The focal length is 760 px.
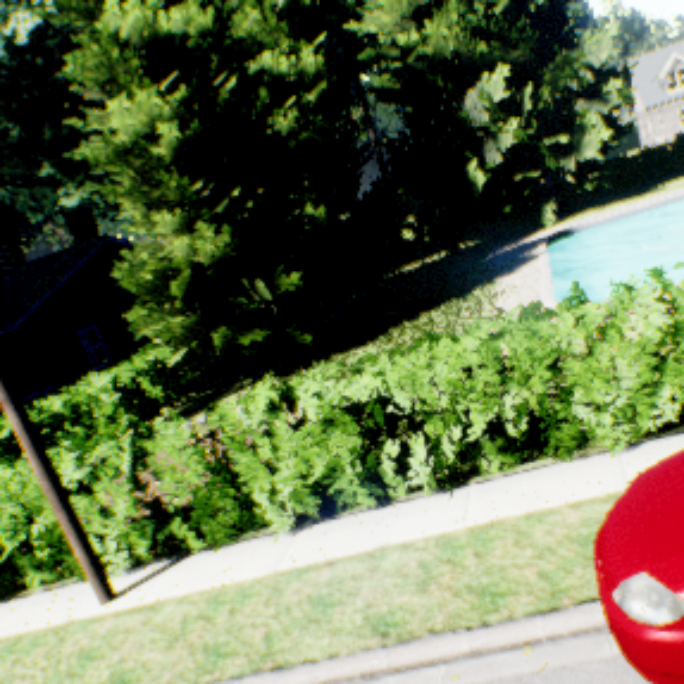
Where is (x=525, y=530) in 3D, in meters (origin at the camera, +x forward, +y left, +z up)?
(7.28, -1.84, -1.88)

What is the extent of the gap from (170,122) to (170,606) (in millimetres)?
14887

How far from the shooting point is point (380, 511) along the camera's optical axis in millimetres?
9181

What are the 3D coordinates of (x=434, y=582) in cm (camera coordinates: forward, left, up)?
(694, -89, -227)

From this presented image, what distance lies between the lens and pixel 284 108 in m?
29.4

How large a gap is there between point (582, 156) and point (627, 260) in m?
6.71

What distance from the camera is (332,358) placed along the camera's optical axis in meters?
21.8

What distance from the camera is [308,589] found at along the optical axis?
7.79m

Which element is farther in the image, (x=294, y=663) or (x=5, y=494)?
(x=5, y=494)

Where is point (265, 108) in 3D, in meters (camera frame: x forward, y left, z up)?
(24.44, 2.12, 6.99)

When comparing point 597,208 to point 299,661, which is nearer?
point 299,661

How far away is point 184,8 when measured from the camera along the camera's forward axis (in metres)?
23.8

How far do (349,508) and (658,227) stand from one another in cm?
2930

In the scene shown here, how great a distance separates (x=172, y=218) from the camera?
2069 cm

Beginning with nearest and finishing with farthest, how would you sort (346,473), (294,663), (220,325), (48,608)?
(294,663) < (346,473) < (48,608) < (220,325)

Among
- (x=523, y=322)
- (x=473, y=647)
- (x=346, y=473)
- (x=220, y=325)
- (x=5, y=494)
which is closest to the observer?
(x=473, y=647)

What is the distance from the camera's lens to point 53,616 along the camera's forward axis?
383 inches

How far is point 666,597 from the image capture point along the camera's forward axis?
165 inches

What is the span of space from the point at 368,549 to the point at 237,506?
7.50 feet

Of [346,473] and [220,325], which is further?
[220,325]

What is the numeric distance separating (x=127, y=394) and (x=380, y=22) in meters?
27.1

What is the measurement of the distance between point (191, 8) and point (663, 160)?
32.3 metres

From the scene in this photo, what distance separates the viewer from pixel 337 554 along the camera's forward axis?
8.41 m
